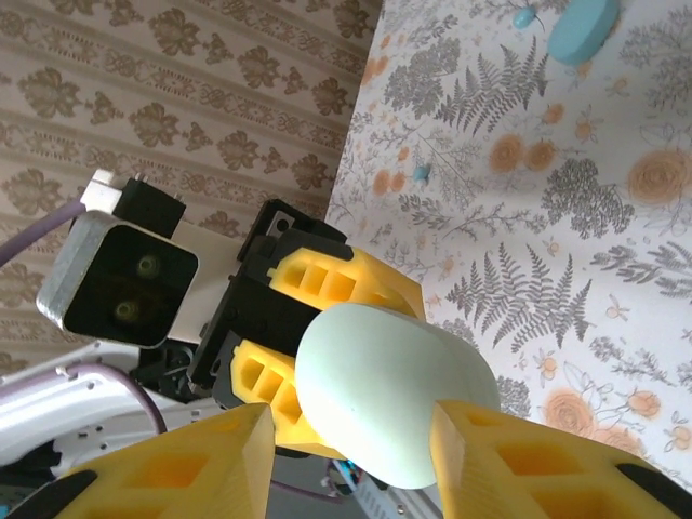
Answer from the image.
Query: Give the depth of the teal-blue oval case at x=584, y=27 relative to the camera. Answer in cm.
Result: Estimated at 34.9 centimetres.
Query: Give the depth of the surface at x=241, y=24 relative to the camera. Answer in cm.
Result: Estimated at 67.5 centimetres.
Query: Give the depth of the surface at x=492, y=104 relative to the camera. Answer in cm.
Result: Estimated at 45.4 centimetres.
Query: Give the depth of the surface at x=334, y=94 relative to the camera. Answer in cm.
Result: Estimated at 77.6 centimetres.
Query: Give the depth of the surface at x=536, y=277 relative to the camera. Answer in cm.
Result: Estimated at 37.6 centimetres.
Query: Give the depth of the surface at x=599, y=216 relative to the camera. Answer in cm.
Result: Estimated at 33.6 centimetres.
